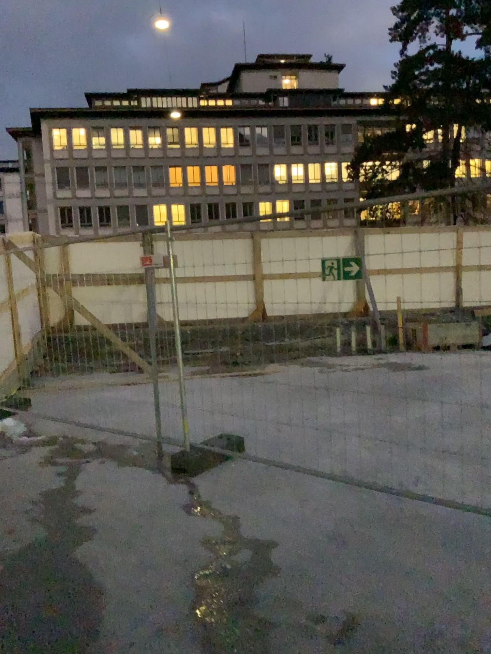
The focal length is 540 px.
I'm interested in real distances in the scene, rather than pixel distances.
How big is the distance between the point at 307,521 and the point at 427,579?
842 millimetres

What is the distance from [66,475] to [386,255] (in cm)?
293

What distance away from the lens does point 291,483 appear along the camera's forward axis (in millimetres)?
3916

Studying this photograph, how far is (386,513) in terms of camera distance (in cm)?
340

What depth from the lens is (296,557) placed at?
291 cm

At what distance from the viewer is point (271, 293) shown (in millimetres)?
3848

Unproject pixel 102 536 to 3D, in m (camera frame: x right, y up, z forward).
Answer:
(-0.85, -1.29, 3.23)

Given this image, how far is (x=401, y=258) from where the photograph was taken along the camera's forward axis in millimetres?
3172

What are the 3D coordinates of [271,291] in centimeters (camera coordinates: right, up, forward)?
(19, 20, 385)

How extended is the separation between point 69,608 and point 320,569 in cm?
124

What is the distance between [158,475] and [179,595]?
5.28 ft

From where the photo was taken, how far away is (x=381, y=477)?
3.81 meters

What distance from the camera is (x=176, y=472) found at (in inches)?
165

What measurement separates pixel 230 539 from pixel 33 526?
50.1 inches

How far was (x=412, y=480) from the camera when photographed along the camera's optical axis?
368 cm

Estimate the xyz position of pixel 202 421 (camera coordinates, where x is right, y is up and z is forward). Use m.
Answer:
(-0.35, -0.85, 4.52)

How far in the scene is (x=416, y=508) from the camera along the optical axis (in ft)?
11.3
